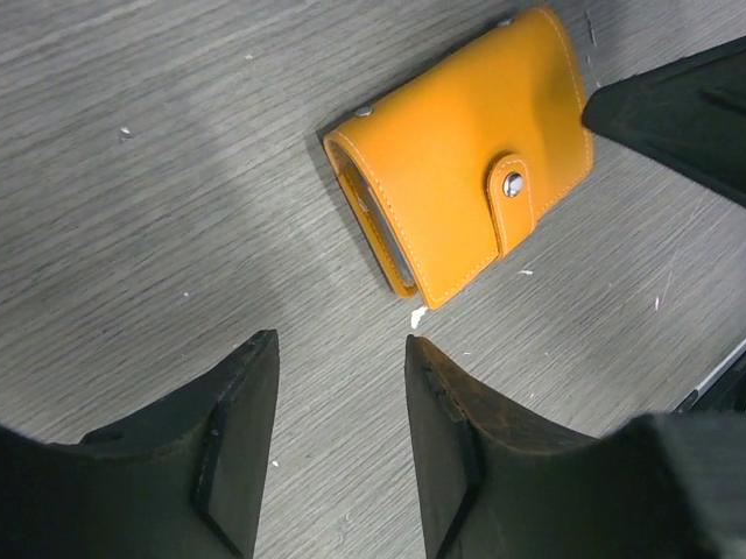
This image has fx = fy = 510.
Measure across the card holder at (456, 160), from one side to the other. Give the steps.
True span ≈ 7.6 cm
Opposite edges: (426, 72), (525, 237)
Span in the image = √((525 − 426)² + (237 − 72)²) = 192 px
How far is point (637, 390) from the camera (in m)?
0.320
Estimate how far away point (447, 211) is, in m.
0.182
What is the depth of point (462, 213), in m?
0.186
